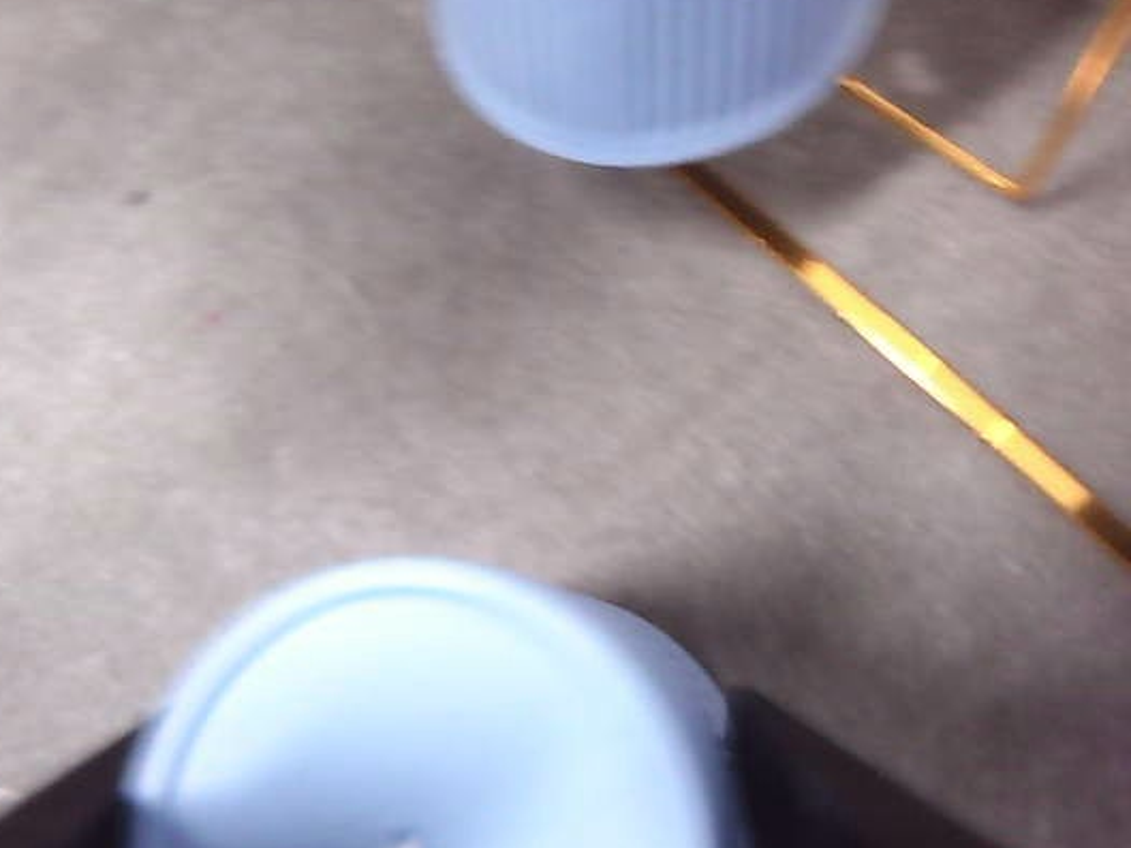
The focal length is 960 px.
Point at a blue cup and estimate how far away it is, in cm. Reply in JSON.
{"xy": [435, 784], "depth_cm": 9.3}
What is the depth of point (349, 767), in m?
0.095
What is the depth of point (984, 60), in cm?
20.7
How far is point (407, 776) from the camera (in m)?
0.094
